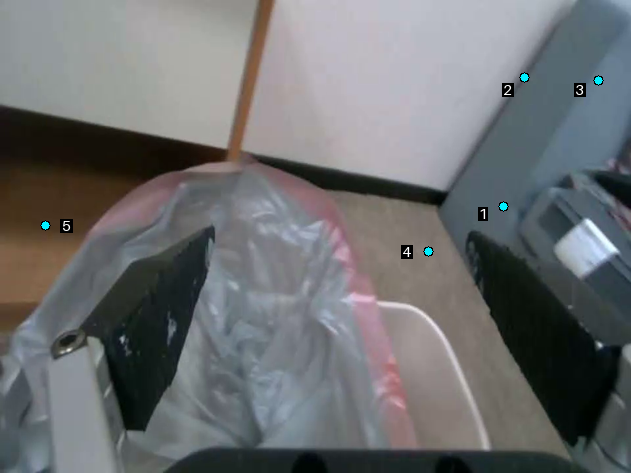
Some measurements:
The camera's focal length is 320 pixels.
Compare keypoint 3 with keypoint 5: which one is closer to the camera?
keypoint 5
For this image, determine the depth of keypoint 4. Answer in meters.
0.956
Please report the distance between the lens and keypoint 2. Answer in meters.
0.844
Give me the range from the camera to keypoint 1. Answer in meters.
0.931
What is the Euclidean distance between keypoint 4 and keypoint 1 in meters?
0.235
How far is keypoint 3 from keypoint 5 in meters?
1.118
